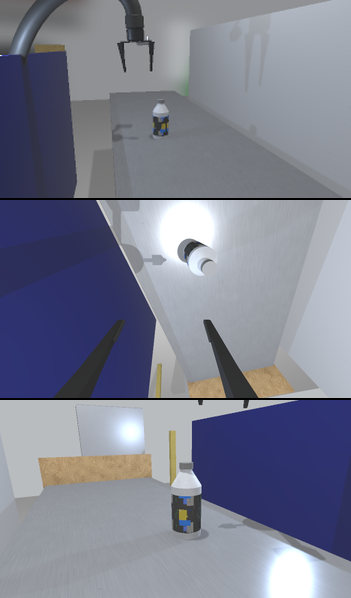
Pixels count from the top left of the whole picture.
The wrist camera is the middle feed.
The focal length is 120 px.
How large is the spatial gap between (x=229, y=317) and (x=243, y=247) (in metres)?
0.29

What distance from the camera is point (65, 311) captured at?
0.45 m

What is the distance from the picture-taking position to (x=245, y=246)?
374 millimetres

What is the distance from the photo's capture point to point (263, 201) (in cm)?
31.5

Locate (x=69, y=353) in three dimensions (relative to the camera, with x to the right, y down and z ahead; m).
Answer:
(-0.376, 0.192, 0.425)

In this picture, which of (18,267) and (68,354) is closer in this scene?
(18,267)

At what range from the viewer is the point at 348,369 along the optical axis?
499 mm

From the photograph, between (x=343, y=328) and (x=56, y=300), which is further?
(x=343, y=328)

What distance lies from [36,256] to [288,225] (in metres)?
0.81

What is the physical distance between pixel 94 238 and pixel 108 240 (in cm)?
16.1

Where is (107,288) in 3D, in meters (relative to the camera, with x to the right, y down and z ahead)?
(-0.418, -0.068, 0.738)

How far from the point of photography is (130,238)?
342 mm

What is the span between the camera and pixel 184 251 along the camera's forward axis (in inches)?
13.44

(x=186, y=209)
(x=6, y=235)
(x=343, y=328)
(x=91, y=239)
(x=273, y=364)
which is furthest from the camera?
(x=273, y=364)

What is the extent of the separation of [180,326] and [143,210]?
43.9 cm

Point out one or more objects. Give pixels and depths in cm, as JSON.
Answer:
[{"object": "bottle", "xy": [200, 258], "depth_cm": 24.9}]

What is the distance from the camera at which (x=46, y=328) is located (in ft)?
1.24

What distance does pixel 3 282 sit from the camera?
31.3 centimetres
